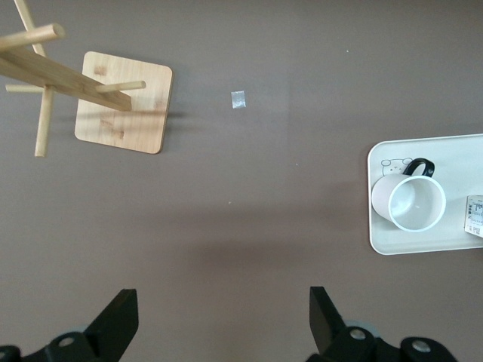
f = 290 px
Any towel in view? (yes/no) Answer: no
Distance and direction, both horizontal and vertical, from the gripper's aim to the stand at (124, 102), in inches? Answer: 7.8 in left and 6.8 in up should do it.
